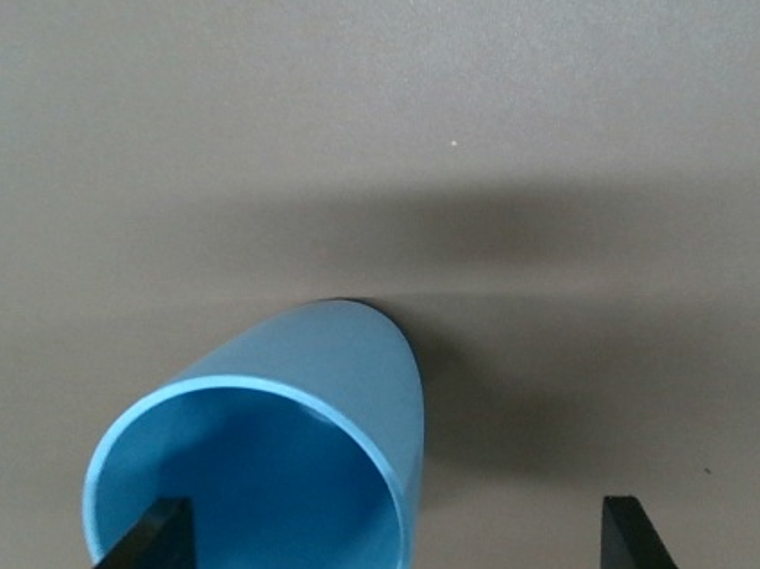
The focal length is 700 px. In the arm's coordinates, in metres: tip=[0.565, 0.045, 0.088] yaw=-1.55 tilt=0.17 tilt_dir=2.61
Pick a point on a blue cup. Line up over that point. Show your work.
Blue cup: pixel (269, 501)
Spot straight below the gripper: (405, 491)
Gap right in the picture ≈ -0.054 m
Gap up in the picture ≈ -0.037 m
Picture right, in the arm's axes = (cos(yaw), sin(yaw)) = (cos(-1.55), sin(-1.55)) = (0.021, -1.000)
Picture up, in the arm's axes = (-sin(yaw), cos(yaw)) = (1.000, 0.021)
Move = gap right × picture right + gap up × picture up = -0.054 × (0.021, -1.000) + (-0.037) × (1.000, 0.021) = (-0.038, 0.053) m
Target = tip + move = (0.565, 0.045) + (-0.038, 0.053) = (0.527, 0.098) m
Length of the move = √((-0.038)² + 0.053²) = 0.065 m
Lined up to begin with (within 0.02 m)? 0.065 ≥ 0.02, so no
